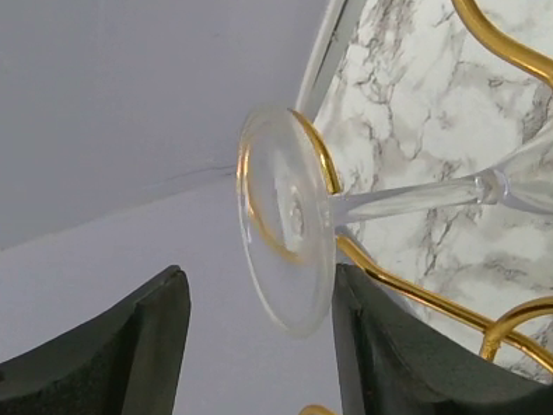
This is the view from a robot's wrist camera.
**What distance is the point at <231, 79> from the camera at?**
That's 57.5 cm.

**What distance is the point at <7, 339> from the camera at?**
That's 50.3 cm.

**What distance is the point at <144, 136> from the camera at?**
That's 56.6 cm.

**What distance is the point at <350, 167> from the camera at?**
That's 60.6 cm.

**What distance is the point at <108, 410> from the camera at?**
That's 8.0 cm.

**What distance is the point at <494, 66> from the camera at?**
That's 43.3 cm.

